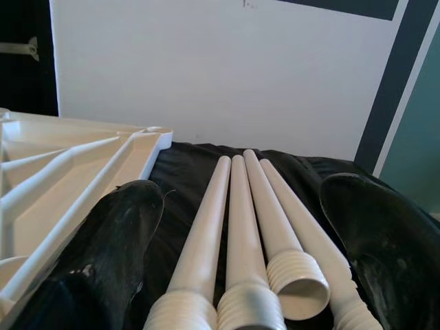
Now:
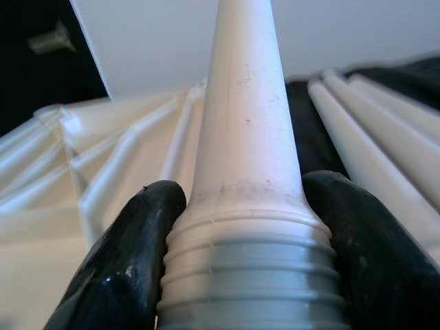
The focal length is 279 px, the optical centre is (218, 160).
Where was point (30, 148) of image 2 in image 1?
out of view
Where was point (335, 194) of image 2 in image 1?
on the gripper
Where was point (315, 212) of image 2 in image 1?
on the gripper
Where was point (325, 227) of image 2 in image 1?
on the gripper
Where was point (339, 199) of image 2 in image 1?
on the gripper
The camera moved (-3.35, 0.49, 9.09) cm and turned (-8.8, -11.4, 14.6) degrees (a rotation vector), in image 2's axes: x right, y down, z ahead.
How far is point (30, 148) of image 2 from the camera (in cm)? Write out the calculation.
In image 1: out of view, so can't triangulate
Depth by eye ≈ 36.0 cm
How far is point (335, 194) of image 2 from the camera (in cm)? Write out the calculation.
In image 1: it moves with the camera, so can't triangulate
Depth by eye ≈ 7.0 cm
